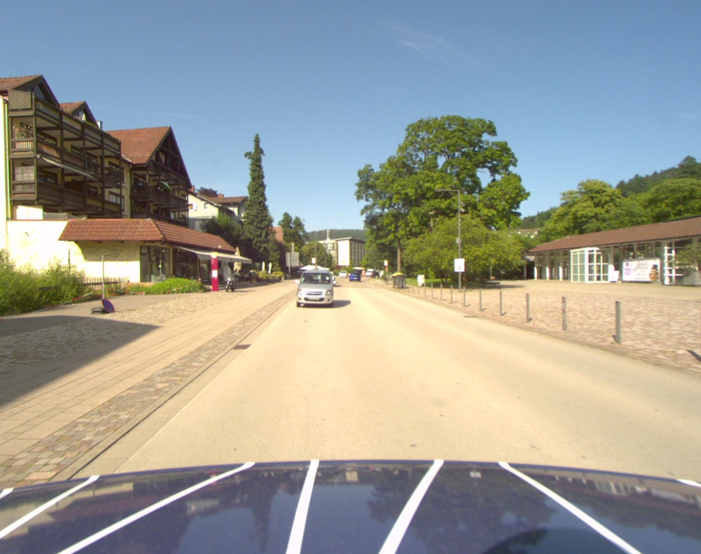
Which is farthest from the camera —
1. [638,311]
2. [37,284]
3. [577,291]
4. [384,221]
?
[384,221]

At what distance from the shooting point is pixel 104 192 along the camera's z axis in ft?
92.1

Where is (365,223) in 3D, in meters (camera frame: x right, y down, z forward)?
(2.15, -9.26, 63.97)

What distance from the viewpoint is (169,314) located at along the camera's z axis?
12943 millimetres

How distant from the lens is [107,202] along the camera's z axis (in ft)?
93.0

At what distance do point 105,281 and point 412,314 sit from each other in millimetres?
17942

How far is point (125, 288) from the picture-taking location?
2166 centimetres

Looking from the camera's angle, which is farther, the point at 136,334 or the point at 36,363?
the point at 136,334

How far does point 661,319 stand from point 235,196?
57941 mm

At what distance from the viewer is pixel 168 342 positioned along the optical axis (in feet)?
28.1

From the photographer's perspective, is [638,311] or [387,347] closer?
[387,347]

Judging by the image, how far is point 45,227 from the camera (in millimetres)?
21930

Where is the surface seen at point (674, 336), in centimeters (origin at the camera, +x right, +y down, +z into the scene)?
(750, 139, 941)

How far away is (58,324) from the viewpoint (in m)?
10.2

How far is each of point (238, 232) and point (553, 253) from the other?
138 ft

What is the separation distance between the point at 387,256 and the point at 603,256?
36.1m

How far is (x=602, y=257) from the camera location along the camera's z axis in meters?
34.4

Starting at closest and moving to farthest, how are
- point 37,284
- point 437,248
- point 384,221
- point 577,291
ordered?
point 37,284 → point 577,291 → point 437,248 → point 384,221

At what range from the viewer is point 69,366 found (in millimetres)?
6209

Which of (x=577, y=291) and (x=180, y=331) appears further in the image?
(x=577, y=291)

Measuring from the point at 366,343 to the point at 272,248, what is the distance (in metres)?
45.6

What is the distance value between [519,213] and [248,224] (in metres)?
35.7

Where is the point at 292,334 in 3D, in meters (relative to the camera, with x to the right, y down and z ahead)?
(-1.64, 1.58, 9.91)
